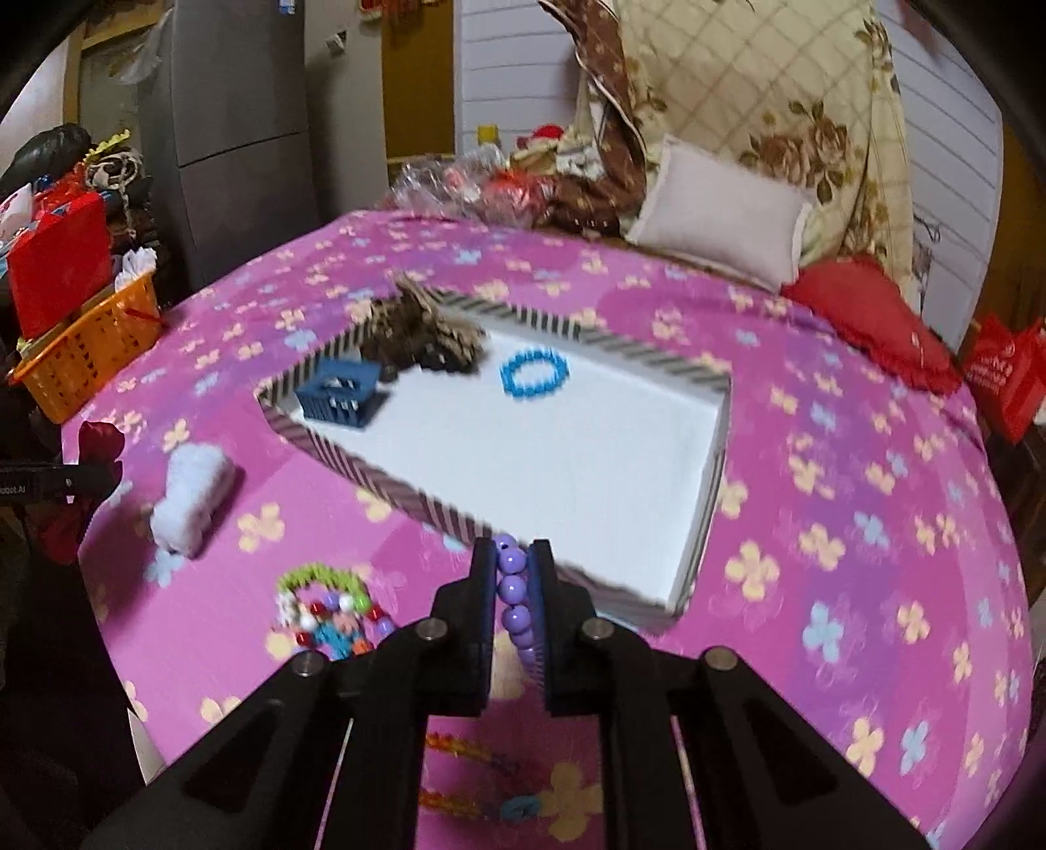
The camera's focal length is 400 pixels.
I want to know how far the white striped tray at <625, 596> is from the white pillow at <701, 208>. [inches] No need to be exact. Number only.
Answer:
36
